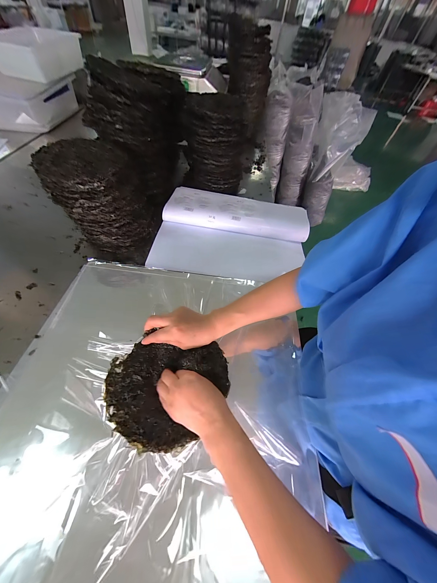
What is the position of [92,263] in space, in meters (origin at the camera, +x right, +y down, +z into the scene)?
(-0.336, -0.074, 0.542)

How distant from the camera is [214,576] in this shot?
0.891ft

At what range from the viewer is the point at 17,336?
0.42m

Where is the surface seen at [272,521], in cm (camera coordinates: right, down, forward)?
(5.6, 24.0, 21.3)

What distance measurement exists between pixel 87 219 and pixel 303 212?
69.4 centimetres

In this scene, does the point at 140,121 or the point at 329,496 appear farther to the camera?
the point at 140,121

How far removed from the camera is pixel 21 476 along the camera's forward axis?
1.030 ft

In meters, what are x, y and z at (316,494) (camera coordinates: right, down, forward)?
(0.182, 0.376, 0.376)

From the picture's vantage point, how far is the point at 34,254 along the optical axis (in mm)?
563

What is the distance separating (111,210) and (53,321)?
0.29 meters

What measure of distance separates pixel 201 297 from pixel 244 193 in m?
0.59

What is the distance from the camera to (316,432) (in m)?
0.33

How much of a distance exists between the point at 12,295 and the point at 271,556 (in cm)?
66.7

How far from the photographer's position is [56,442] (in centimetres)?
34.1

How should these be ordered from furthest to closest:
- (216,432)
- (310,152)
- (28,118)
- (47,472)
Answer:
(310,152) > (28,118) > (47,472) > (216,432)

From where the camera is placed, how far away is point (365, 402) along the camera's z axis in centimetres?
19.8

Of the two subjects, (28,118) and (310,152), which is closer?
(28,118)

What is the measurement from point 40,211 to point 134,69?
540 mm

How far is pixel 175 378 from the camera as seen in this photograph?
0.32 m

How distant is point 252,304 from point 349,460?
245 millimetres

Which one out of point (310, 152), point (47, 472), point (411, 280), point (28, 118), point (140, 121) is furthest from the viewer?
point (310, 152)

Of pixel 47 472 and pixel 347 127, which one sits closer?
pixel 47 472

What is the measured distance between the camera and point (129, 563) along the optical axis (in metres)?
0.27
